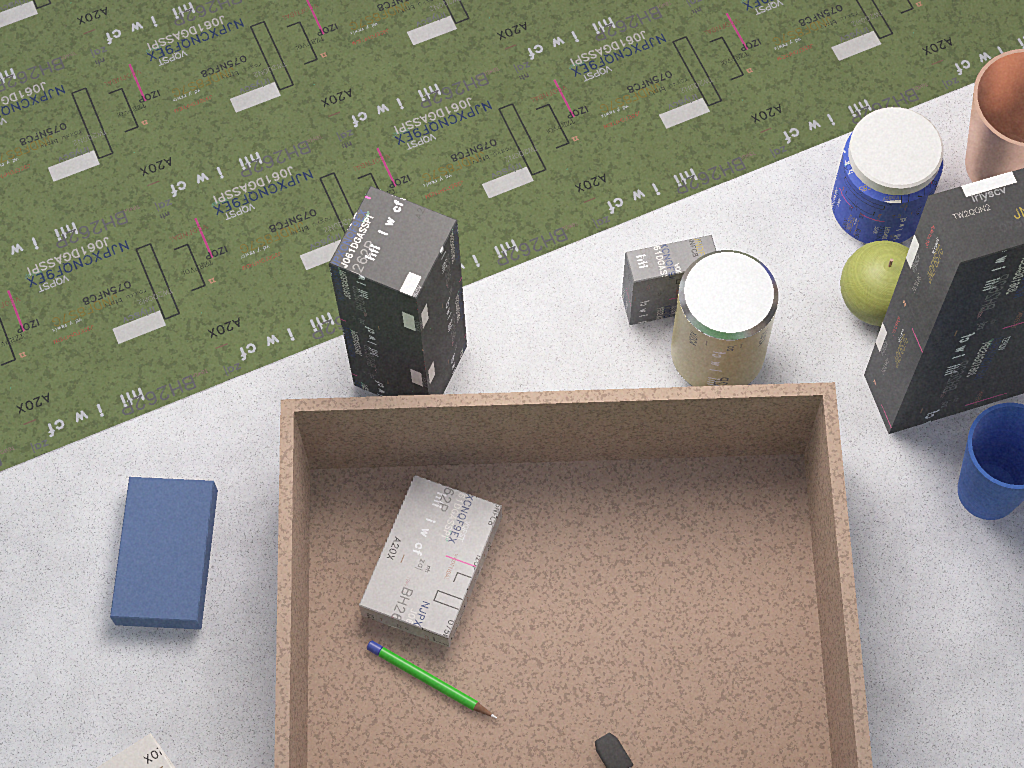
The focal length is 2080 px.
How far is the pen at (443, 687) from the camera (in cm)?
155.6
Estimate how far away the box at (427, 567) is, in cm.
156.7
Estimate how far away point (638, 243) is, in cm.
167.8
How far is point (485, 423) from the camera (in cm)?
152.5
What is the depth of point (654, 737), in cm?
151.5
